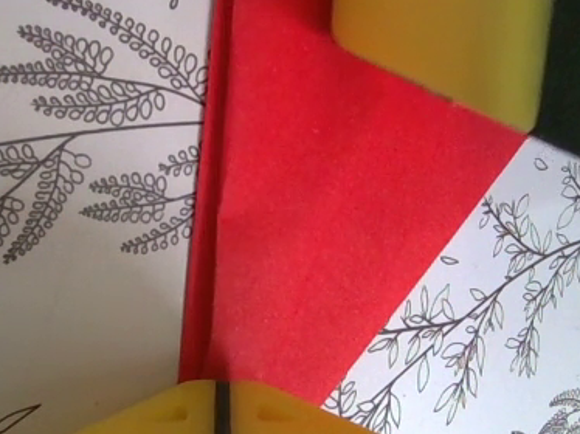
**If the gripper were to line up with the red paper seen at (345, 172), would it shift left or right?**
Right

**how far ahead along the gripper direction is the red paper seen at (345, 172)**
2.5 cm

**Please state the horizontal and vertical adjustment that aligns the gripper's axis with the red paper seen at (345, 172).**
2.1 cm to the right, then 2.9 cm up

